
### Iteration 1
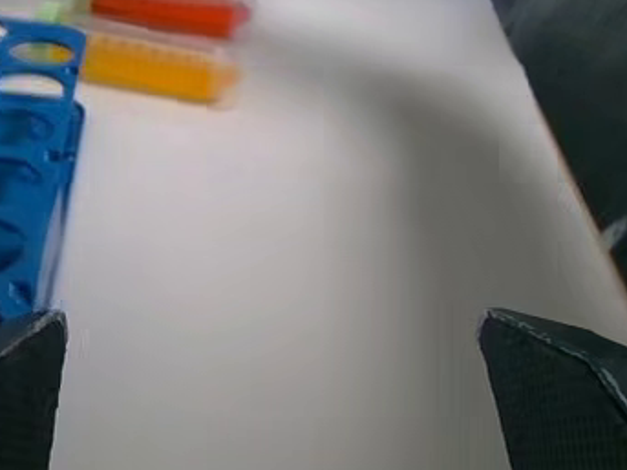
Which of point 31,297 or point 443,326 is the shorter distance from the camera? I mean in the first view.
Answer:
point 31,297
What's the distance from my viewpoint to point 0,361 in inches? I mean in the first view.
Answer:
2.9 inches

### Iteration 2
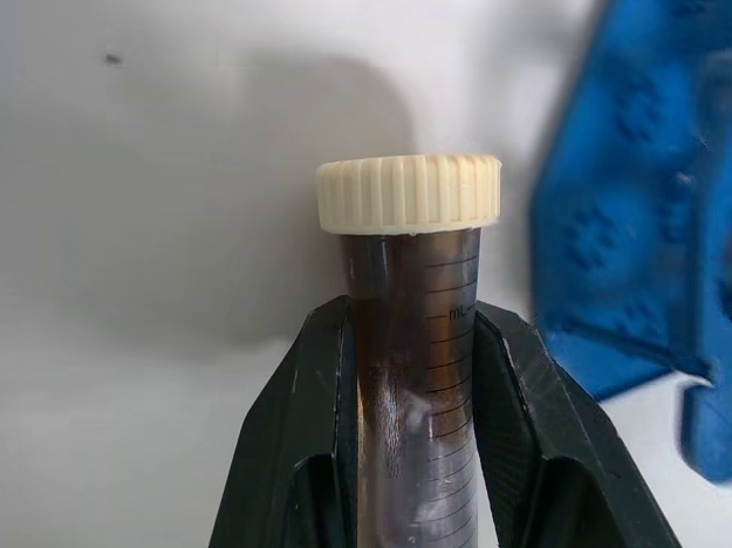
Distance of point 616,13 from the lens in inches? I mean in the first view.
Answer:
25.8 inches
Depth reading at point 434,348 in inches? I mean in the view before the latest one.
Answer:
10.7 inches
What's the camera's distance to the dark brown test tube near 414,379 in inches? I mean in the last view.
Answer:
3.3 inches
